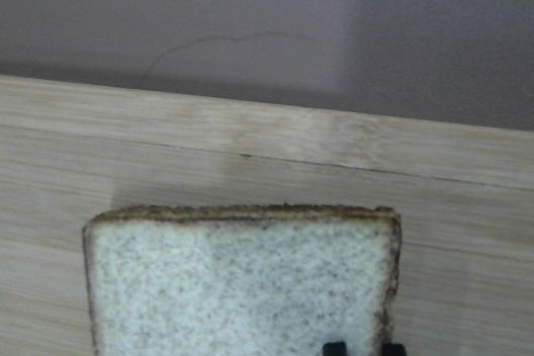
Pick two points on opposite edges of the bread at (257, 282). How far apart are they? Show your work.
Real size ≈ 9.6 cm
Edges: (87, 282), (396, 282)
Apparent size = 396 − 87 = 309 px
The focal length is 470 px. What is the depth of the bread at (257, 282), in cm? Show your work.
Depth = focal length × real size ÷ apparent size = 470 × 9.6 ÷ 309 = 14.6 cm
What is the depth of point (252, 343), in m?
0.141
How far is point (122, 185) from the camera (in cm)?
17.5
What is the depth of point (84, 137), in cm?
17.9
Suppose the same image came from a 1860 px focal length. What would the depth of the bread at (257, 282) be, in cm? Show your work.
Depth = focal length × real size ÷ apparent size = 1860 × 9.6 ÷ 309 = 57.8 cm
